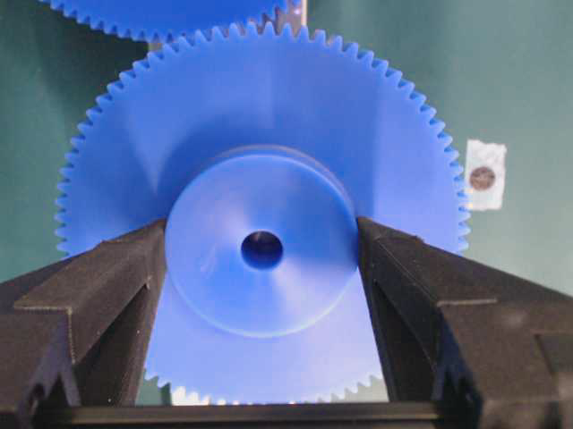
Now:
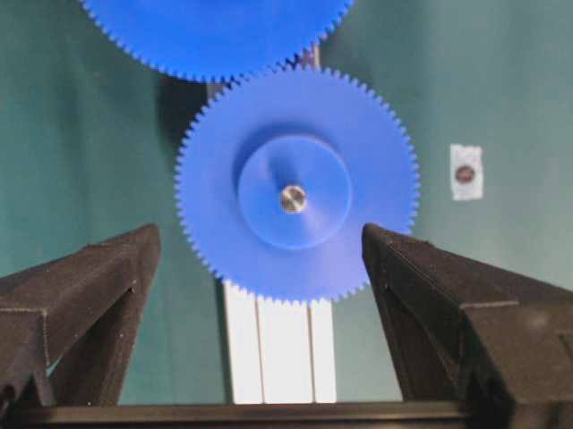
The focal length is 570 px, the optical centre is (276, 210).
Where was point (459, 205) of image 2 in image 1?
[471, 216]
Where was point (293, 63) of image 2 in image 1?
[273, 22]
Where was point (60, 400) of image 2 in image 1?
on the gripper
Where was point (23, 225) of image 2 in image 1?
out of view
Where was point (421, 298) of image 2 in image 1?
on the gripper
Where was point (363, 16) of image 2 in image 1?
out of view
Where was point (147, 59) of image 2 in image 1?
[57, 1]
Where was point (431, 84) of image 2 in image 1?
[453, 58]
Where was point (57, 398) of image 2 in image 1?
on the gripper
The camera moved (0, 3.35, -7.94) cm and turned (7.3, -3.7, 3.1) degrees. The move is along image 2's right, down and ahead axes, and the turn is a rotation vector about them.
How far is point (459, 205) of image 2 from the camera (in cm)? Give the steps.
Match in image 1: (471, 216)
Lens distortion: small
With the camera's turn undone = (471, 216) rotated by (-7.3, 3.7, -3.1) degrees = (517, 278)
Disparity in y = 278 - 205 = 73 px
Pixels from centre = 278 - 210 = 68 px
Depth = (focal length * move down - pixels from centre * move ahead) / disparity = (570 * 3.35 - 68 * (-7.94)) / 73 = (1909.5 - (-539.92)) / 73 = 2449.42 / 73 = 33.6 cm
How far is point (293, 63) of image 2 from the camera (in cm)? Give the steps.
Match in image 1: (273, 22)
Lens distortion: small
With the camera's turn undone = (273, 22) rotated by (-7.3, 3.7, -3.1) degrees = (301, 99)
Disparity in y = 99 - 63 = 36 px
Pixels from centre = 99 - 210 = -111 px
Depth = (focal length * move down - pixels from centre * move ahead) / disparity = (570 * 3.35 - (-111) * (-7.94)) / 36 = (1909.5 - 881.34) / 36 = 1028.16 / 36 = 28.6 cm
